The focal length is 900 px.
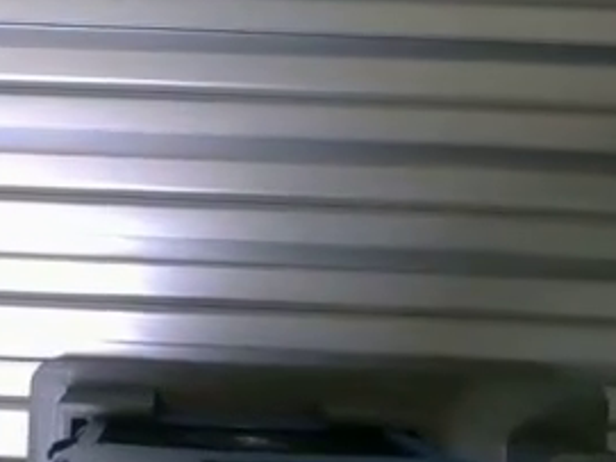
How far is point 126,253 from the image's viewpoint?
1.100 ft

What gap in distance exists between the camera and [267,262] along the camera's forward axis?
343 millimetres

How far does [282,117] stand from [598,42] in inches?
4.81

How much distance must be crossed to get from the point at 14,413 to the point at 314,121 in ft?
0.519

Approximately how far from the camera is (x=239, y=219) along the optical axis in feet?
1.124

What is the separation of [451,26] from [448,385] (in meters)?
0.135

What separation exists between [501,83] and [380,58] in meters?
0.046

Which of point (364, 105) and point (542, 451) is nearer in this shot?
point (542, 451)

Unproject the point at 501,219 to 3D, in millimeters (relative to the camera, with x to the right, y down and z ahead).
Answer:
(71, -3, 359)

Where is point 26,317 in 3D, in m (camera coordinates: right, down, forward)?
(-0.106, 0.032, 0.328)

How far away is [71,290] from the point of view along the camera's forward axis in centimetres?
33.1

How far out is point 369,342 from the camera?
1.140ft

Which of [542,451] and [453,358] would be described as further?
[453,358]

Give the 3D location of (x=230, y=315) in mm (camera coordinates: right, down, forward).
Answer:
(-29, 32, 340)

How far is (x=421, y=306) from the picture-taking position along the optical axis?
13.86 inches

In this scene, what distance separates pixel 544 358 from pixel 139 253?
158mm

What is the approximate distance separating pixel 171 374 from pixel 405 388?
0.290 feet

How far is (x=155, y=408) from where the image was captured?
1.054 feet

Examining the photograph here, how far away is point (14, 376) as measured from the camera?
32.6 cm

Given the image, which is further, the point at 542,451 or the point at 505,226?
the point at 505,226

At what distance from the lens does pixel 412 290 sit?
352 mm
